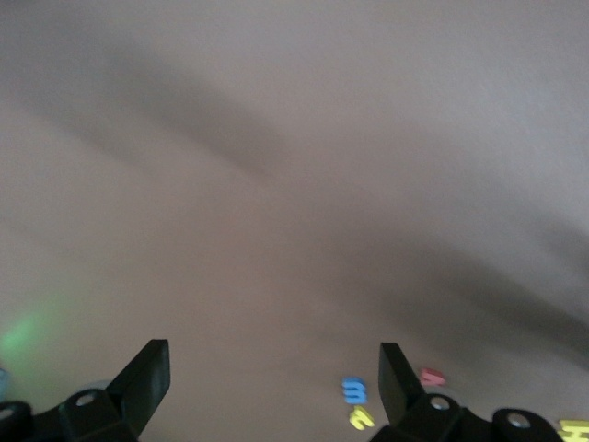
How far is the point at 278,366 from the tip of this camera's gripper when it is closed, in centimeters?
28.3

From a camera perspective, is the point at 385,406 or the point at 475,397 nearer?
the point at 385,406

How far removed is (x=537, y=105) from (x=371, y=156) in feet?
0.42

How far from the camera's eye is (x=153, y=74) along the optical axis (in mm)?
285

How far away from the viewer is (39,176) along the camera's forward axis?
0.34 meters

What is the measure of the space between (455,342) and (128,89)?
1.313 feet

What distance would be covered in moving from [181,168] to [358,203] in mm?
161

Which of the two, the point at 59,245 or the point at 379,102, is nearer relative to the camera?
the point at 379,102

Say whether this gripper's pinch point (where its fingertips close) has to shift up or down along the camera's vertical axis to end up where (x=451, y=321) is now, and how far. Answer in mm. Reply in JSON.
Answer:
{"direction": "down", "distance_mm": 39}

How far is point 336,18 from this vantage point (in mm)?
255

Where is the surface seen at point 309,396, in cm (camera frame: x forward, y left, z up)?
(44.5, -1.5, -21.5)

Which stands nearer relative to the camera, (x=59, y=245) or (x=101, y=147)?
(x=101, y=147)

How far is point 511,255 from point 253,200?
0.798 feet

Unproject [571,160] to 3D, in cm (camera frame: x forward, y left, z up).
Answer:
(28.4, -22.0, 5.2)

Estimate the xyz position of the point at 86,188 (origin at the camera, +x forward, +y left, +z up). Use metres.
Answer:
(0.339, 0.202, 0.035)

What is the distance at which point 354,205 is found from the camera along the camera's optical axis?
0.32 meters

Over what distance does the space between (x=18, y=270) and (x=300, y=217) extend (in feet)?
1.07

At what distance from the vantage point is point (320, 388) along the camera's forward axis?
43.7 centimetres

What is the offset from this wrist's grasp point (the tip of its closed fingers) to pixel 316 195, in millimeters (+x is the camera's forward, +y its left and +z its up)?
(155, -27, 88)

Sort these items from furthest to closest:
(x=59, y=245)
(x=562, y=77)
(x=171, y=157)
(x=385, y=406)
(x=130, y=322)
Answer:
(x=130, y=322) > (x=59, y=245) > (x=171, y=157) > (x=562, y=77) > (x=385, y=406)

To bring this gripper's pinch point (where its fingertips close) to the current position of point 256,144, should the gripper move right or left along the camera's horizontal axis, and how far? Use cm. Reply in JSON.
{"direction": "left", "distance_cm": 2.5}

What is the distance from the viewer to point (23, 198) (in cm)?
35.2

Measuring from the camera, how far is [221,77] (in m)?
0.28

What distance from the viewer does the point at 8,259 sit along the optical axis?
15.38 inches

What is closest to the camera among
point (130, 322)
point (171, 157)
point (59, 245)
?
point (171, 157)

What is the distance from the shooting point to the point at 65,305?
414mm

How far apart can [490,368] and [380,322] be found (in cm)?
14.0
